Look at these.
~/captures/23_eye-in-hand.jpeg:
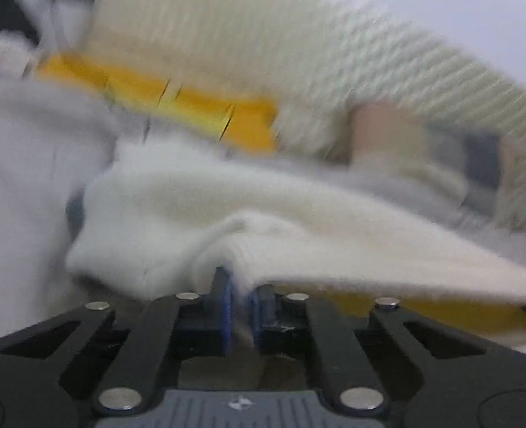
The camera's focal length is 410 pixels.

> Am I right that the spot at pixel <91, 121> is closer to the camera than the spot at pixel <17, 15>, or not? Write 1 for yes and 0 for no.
1
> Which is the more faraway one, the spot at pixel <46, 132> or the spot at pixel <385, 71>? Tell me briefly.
I think the spot at pixel <385, 71>.
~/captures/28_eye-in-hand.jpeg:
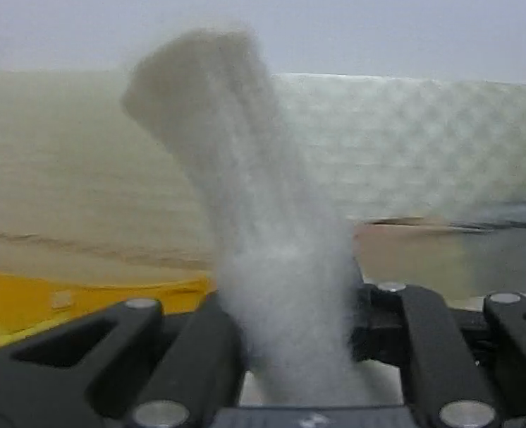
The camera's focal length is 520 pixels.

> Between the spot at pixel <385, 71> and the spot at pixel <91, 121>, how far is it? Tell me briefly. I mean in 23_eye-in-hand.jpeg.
924 mm or so.
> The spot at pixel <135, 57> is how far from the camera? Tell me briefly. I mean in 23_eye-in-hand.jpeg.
That's 1132 mm.
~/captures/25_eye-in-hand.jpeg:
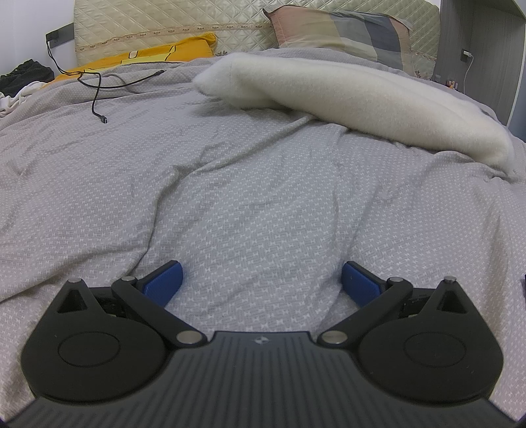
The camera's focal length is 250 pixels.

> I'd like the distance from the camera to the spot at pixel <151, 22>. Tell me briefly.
695 mm, roughly.
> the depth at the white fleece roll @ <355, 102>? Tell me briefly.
Approximately 277 mm.
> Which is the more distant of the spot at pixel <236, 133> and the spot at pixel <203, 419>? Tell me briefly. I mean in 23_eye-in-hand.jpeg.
The spot at pixel <236, 133> lies farther out.
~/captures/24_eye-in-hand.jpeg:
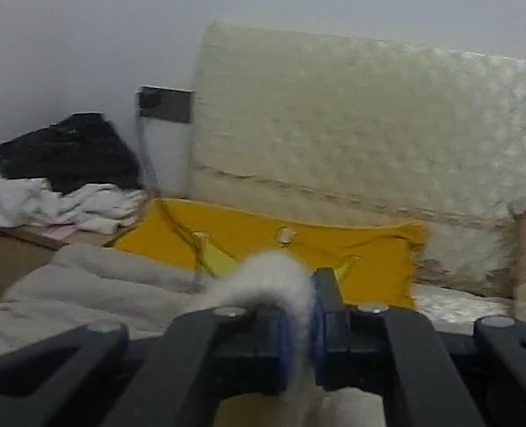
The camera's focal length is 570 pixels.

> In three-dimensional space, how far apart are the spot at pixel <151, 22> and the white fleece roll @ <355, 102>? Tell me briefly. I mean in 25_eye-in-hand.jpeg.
The distance is about 920 mm.
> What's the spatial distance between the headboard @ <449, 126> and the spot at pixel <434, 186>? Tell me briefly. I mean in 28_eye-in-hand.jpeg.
About 129 mm.
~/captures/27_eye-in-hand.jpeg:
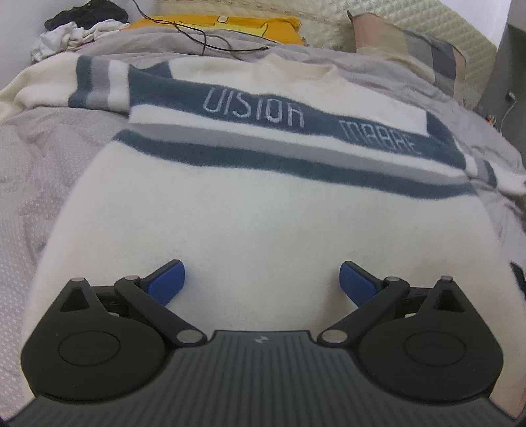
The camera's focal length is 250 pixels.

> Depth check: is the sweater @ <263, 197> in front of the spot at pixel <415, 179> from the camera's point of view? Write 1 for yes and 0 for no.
1
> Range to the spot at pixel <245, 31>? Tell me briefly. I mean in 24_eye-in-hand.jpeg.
It's 1380 mm away.
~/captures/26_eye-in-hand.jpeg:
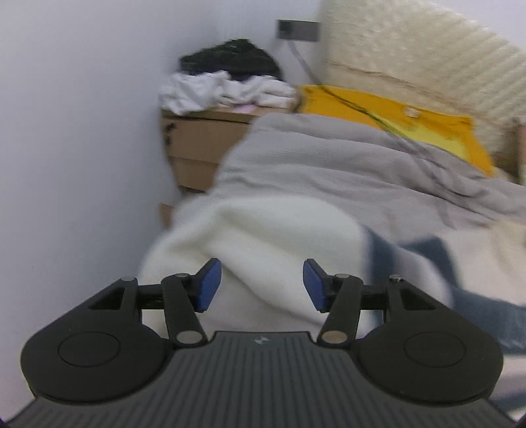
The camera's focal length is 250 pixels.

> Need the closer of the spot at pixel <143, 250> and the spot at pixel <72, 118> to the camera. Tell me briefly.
Pretty sure it's the spot at pixel <72, 118>.
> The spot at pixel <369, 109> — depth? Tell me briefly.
Maybe 602 mm.
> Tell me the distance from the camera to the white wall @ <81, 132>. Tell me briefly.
503 mm.
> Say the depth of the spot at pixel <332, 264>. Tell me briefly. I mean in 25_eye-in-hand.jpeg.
Estimated at 141 mm.
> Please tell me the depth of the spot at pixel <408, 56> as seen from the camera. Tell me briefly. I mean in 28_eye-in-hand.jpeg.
1070 mm.
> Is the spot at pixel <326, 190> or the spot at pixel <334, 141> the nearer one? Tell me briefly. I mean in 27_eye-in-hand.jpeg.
The spot at pixel <326, 190> is closer.
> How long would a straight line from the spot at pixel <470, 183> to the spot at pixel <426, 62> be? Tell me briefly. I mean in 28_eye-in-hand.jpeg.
Around 289 mm, point to point.
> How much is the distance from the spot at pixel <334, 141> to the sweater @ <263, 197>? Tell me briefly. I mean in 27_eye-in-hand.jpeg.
It's about 143 mm.
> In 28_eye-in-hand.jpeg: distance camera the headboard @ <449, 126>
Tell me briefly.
Its depth is about 1013 mm.
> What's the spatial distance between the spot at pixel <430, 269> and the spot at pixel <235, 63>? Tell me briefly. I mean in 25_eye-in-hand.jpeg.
Estimated: 324 mm.
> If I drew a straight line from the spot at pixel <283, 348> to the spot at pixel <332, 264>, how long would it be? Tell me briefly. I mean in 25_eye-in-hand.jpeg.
Approximately 91 mm.
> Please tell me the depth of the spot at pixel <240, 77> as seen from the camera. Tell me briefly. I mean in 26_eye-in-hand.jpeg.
Somewhere near 732 mm.
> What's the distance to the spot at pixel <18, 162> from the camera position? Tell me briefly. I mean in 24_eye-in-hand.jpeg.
The camera is 1361 mm from the spot at pixel <18, 162>.
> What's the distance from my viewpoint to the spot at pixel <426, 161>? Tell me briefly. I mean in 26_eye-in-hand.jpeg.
Depth: 429 mm.
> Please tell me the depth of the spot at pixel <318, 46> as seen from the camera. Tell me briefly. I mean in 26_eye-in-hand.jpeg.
Roughly 801 mm.
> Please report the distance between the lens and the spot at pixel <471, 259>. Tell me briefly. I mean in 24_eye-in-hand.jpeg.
Depth: 1302 mm.
